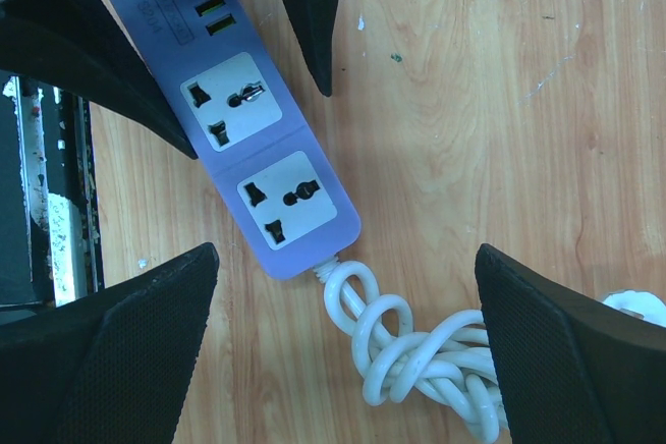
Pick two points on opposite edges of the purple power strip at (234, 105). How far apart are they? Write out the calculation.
True span ≈ 4.8 cm
Edges: (186, 134), (282, 79)
Span in the image = sqrt((282 - 186)^2 + (134 - 79)^2) = 111 px
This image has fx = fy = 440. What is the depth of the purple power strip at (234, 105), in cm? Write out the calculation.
Distance = focal length * true span / span in the image = 440 * 4.8 / 111 = 19.0 cm
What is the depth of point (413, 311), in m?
0.231
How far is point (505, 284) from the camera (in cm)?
11.7
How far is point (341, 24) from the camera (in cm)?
22.6
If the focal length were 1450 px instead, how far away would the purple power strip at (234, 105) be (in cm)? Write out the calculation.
Distance = focal length * true span / span in the image = 1450 * 4.8 / 111 = 62.7 cm
